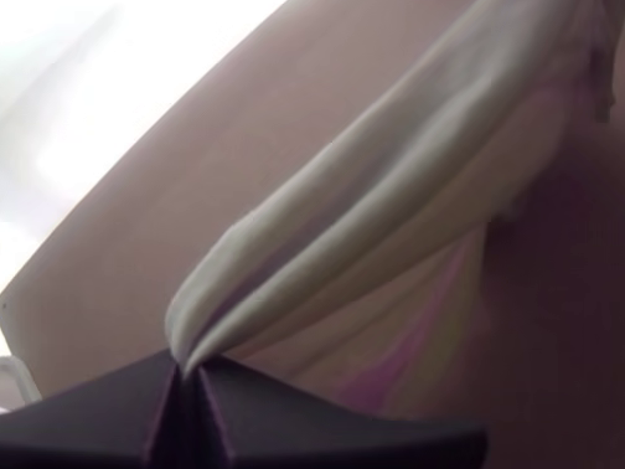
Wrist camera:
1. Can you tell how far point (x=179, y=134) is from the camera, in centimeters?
It's roughly 53.9 cm from the lens.
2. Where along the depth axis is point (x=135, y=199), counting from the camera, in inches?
It's 19.9 in away.
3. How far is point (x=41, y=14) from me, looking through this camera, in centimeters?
Roughly 45.9 cm.
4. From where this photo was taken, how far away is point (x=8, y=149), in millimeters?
I'd estimate 519 mm.
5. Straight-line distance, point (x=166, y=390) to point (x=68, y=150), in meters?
It's about 0.671 m.
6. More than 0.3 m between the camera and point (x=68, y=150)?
yes
